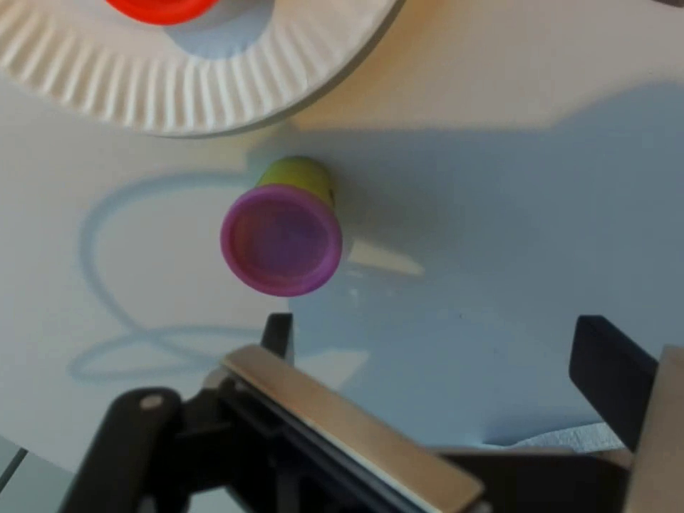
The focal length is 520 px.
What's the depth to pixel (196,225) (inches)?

Depth: 10.9 inches.

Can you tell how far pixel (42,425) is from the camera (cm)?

It's roughly 37.1 centimeters from the lens.

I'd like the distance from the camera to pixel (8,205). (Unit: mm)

That's 278 millimeters.

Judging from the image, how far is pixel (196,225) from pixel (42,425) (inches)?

It comes to 8.5 inches.

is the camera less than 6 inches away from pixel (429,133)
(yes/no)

no

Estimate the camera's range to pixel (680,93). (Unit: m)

It's roughly 0.224 meters from the lens.

